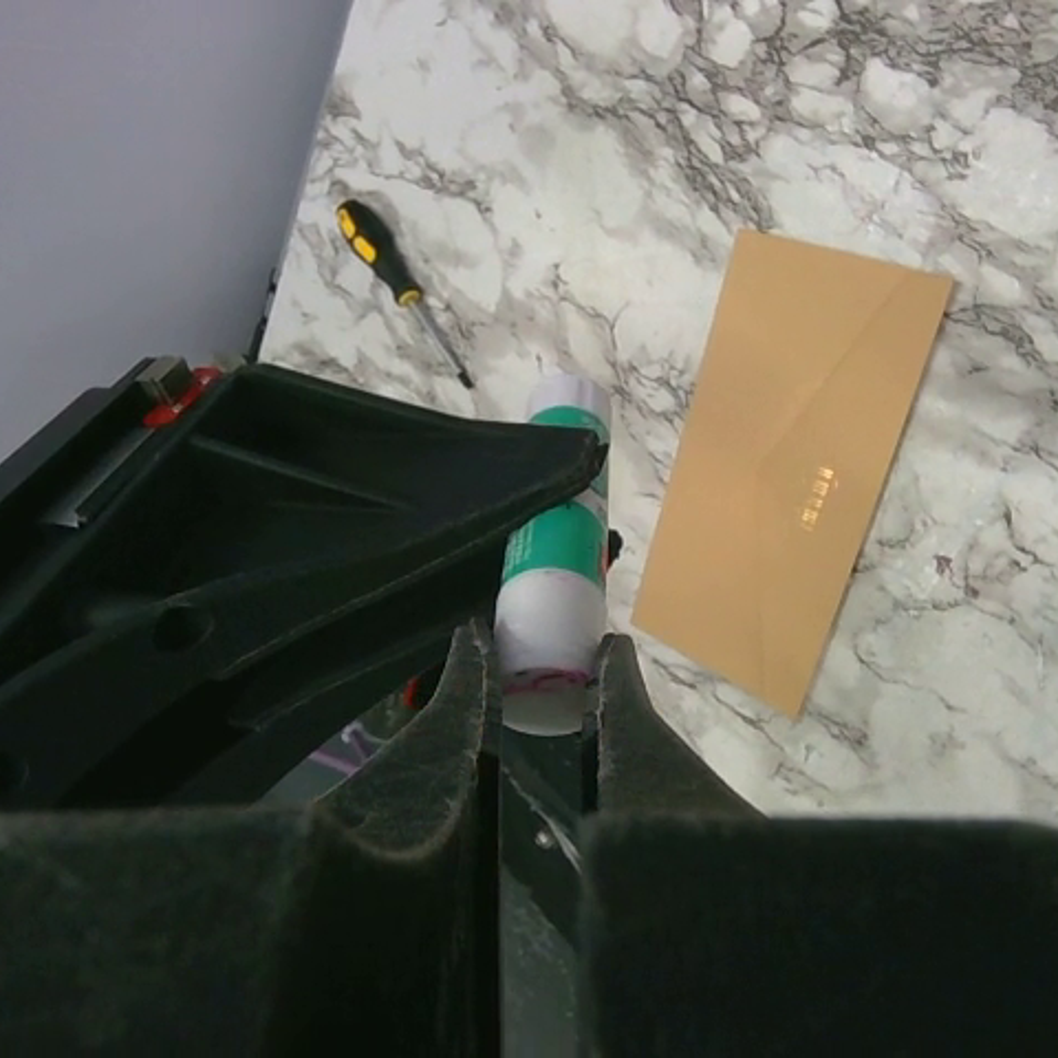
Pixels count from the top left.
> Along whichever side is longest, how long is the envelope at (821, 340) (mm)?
I'd guess 219 millimeters.
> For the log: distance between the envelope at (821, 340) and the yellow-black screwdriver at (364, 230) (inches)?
approx 12.7 inches
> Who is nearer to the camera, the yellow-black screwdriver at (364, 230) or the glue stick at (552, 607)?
It looks like the glue stick is nearer.
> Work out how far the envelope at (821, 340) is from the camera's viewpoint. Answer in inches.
Approximately 15.9 inches.
